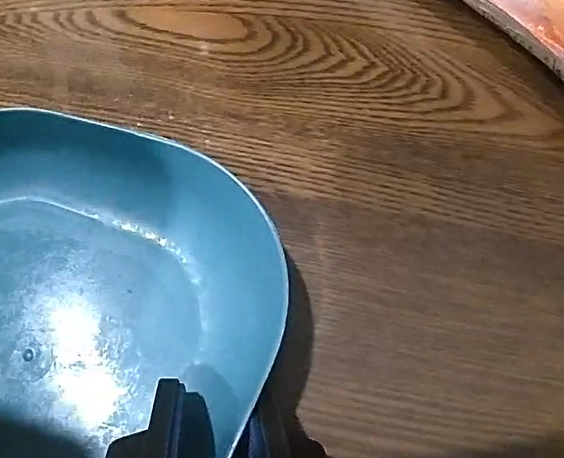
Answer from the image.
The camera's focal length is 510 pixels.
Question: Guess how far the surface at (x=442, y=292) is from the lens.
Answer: Around 0.145 meters.

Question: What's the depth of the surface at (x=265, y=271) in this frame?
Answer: Around 0.123 meters.

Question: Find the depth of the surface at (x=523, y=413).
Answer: Around 0.130 meters.

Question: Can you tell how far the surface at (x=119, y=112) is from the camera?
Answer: Around 0.171 meters.

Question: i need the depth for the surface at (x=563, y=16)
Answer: Around 0.153 meters.

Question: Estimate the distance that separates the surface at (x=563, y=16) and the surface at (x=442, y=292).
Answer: Around 0.110 meters.

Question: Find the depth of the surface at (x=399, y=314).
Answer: Around 0.142 meters.

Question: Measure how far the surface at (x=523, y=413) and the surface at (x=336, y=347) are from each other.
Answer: Around 0.060 meters.

